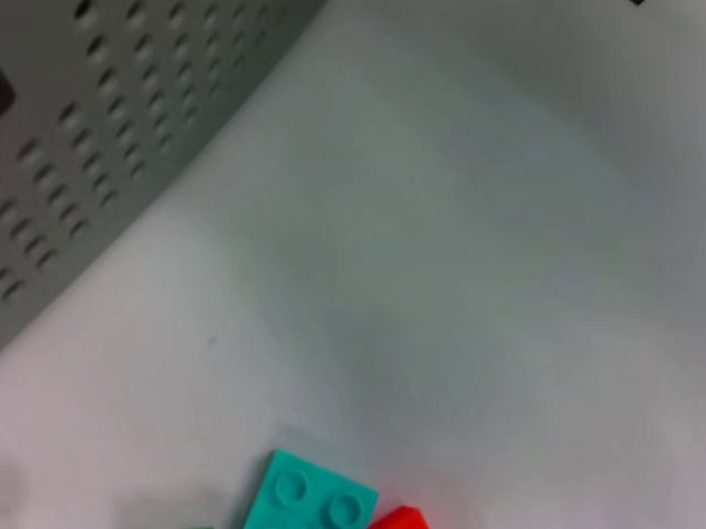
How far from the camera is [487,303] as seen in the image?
0.22m

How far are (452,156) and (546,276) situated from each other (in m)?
0.05

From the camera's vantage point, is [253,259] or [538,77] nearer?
[253,259]

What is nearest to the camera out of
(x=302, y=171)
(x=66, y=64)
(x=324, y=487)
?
(x=66, y=64)

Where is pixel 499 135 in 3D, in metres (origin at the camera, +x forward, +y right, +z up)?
(0.232, 0.050, 0.044)

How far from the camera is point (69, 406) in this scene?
0.614 feet

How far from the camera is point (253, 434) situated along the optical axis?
0.634ft

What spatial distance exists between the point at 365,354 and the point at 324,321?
0.052 ft

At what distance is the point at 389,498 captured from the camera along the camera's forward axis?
195 millimetres

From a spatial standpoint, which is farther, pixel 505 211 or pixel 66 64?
pixel 505 211

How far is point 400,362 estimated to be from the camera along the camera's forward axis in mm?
206

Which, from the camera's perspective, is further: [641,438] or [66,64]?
[641,438]

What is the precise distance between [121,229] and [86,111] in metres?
0.06

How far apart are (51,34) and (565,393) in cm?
17.1

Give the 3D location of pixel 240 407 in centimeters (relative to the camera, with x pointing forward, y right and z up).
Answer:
(19.5, -3.2, -4.1)

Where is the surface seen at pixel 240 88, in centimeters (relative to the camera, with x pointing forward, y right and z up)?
(19.9, -3.3, 5.1)

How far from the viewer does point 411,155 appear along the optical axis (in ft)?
0.74

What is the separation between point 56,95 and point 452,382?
13.6 centimetres

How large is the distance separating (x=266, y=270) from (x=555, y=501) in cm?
11.0

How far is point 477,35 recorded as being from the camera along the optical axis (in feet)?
0.79

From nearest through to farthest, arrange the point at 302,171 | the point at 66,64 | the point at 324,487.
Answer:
1. the point at 66,64
2. the point at 324,487
3. the point at 302,171

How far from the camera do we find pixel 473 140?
0.23m

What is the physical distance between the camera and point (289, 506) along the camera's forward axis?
179 millimetres
